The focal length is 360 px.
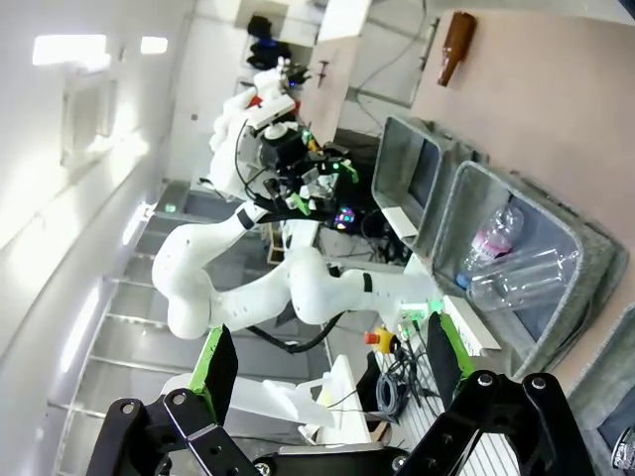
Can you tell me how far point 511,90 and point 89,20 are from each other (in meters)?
3.055

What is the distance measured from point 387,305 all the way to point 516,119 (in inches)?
23.81

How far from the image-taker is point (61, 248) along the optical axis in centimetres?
236.6

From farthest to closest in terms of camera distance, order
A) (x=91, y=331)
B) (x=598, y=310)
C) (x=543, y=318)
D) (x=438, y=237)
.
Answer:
1. (x=91, y=331)
2. (x=438, y=237)
3. (x=543, y=318)
4. (x=598, y=310)

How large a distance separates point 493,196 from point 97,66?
10.599 feet

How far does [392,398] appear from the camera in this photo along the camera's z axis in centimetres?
101.0

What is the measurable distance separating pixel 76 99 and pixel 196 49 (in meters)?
2.950

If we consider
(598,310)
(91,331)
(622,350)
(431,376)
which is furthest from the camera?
(91,331)

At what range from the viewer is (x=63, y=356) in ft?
7.980

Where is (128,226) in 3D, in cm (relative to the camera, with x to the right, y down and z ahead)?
(-241.2, -23.3, 404.5)

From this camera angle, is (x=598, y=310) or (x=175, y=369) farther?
(x=175, y=369)

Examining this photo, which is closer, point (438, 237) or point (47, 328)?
point (438, 237)

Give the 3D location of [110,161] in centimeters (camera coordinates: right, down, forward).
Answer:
(-217.5, -86.6, 319.7)

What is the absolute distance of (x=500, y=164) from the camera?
56.9 centimetres

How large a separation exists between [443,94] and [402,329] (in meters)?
0.644

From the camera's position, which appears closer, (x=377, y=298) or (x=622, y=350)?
(x=622, y=350)

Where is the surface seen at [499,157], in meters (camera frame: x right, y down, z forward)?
(0.315, -0.157, 0.575)

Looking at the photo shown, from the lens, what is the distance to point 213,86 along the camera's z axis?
491.7cm

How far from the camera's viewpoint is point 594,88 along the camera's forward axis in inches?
14.36

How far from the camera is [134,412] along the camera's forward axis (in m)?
0.086

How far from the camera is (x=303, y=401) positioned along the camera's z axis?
115.4cm

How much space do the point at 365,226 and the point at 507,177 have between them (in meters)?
2.246

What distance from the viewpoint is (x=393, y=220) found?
31.19 inches
